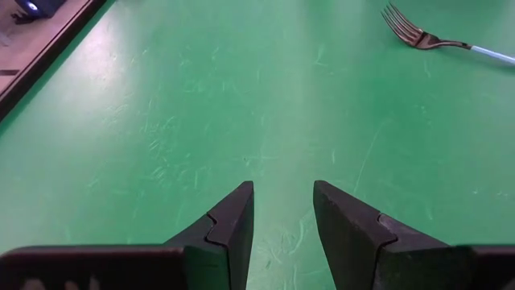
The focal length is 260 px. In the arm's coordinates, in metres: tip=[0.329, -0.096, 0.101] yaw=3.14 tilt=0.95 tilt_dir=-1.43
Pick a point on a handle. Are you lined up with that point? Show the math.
Handle: pixel (503, 57)
Going straight down, the gripper lands at: (302, 249)
Gap right in the image ~ 0.199 m
Gap up in the image ~ 0.154 m
Image right, in the arm's axes = (cos(yaw), sin(yaw)) = (cos(3.14), sin(3.14)) = (-1.000, 0.002)
Image up, in the arm's axes = (-sin(yaw), cos(yaw)) = (-0.002, -1.000)
Move = gap right * image right + gap up * image up = 0.199 * (-1.000, 0.002) + 0.154 * (-0.002, -1.000) = (-0.199, -0.154) m
Goal = tip + move = (0.329, -0.096) + (-0.199, -0.154) = (0.130, -0.250) m
Distance to move = sqrt((-0.199)**2 + (-0.154)**2) = 0.252 m
Lined up (within 0.02 m)? 0.252 >= 0.02, so no
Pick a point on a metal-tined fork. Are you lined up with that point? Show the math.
Metal-tined fork: pixel (415, 37)
Going straight down, the gripper lands at: (302, 249)
Gap right in the image ~ 0.140 m
Gap up in the image ~ 0.205 m
Image right, in the arm's axes = (cos(yaw), sin(yaw)) = (cos(3.14), sin(3.14)) = (-1.000, 0.002)
Image up, in the arm's axes = (-sin(yaw), cos(yaw)) = (-0.002, -1.000)
Move = gap right * image right + gap up * image up = 0.140 * (-1.000, 0.002) + 0.205 * (-0.002, -1.000) = (-0.140, -0.205) m
Goal = tip + move = (0.329, -0.096) + (-0.140, -0.205) = (0.189, -0.301) m
Distance to move = sqrt((-0.140)**2 + (-0.205)**2) = 0.248 m
Lined up (within 0.02 m)? 0.248 >= 0.02, so no
